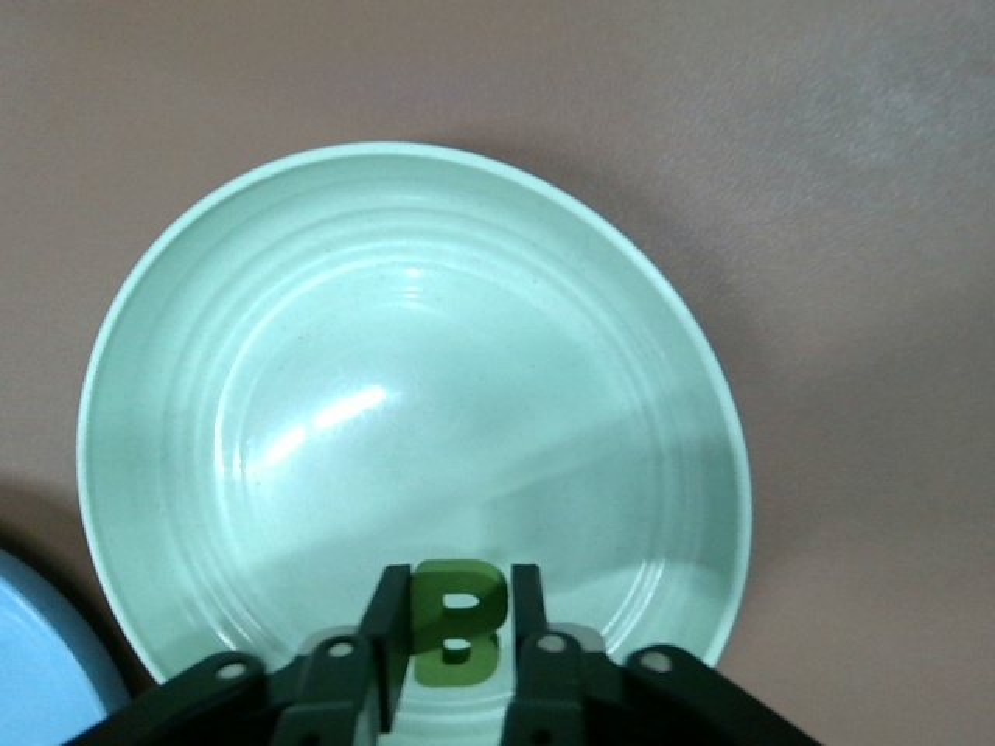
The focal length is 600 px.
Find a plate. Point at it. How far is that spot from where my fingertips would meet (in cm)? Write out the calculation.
Where the fingertips would meet: pixel (461, 594), depth ≈ 16.4 cm
Plate: pixel (389, 353), depth ≈ 18.6 cm
Ahead = object depth - fingertip depth = 18.6 - 16.4 = 2.2 cm
Right of the fingertips ≈ -2.4 cm
Down from the fingertips ≈ -6.7 cm
Distance = sqrt(ahead^2 + right^2 + down^2) = sqrt(2.2^2 + (-2.4)^2 + (-6.7)^2) = 7.4 cm
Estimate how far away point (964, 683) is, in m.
0.173
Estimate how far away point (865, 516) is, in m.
0.172
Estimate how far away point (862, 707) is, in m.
0.179
